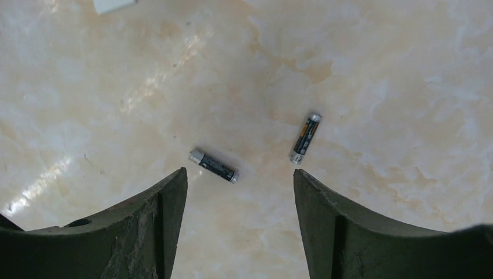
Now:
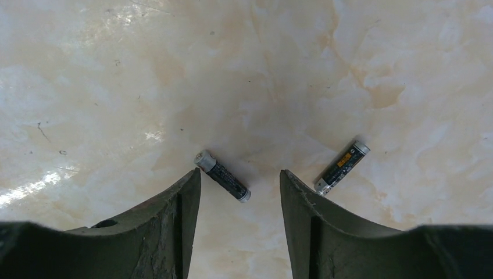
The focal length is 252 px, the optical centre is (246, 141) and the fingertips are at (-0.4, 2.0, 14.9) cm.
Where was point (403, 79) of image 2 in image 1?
[328, 55]
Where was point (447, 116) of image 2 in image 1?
[383, 73]
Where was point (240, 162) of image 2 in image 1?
[223, 152]
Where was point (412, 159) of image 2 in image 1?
[369, 116]
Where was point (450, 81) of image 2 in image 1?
[370, 45]
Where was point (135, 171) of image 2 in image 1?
[152, 175]
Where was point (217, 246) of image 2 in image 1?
[230, 227]
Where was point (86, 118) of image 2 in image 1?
[112, 144]
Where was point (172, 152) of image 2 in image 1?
[173, 155]
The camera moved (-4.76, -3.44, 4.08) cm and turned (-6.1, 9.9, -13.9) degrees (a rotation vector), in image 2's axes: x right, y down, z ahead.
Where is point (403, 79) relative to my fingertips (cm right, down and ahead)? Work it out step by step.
Match in image 1: (328, 55)
Lens distortion: small
Corrected for the turn = (328, 55) rotated by (6.1, -9.9, 13.9) degrees = (305, 46)
Shift in x = 305 - 403 = -98 px
Pixels from centre = 305 - 246 = 59 px
Depth = (focal length * move right - pixels from centre * move ahead) / shift = (252 * (-4.76) - 59 * 4.08) / (-98) = (-1199.52 - 240.72) / (-98) = -1440.24 / (-98) = 14.7 cm
Right of the camera = (x - centre x) * depth / focal length = (403 - 246) * 14.7 / 252 = 9.2 cm
Down from the camera = (y - centre y) * depth / focal length = (79 - 141) * 14.7 / 252 = -3.6 cm
Offset = (right, down, depth) - fingertips = (9.2, -3.6, 14.7) - (-0.4, 2.0, 14.9) = (9.6, -5.6, -0.2) cm
Between the fingers? no
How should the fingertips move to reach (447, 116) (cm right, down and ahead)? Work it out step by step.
Match in image 1: (383, 73)
Lens distortion: small
Corrected for the turn = (383, 73) rotated by (6.1, -9.9, 13.9) degrees = (348, 79)
Shift in x = 348 - 447 = -99 px
Pixels from centre = 348 - 246 = 102 px
Depth = (focal length * move right - pixels from centre * move ahead) / shift = (252 * (-4.76) - 102 * 4.08) / (-99) = (-1199.52 - 416.16) / (-99) = -1615.68 / (-99) = 16.3 cm
Right of the camera: about 13.2 cm
Down from the camera: about -1.6 cm
Offset = (right, down, depth) - fingertips = (13.2, -1.6, 16.3) - (-0.4, 2.0, 14.9) = (13.6, -3.6, 1.4) cm
Between the fingers? no
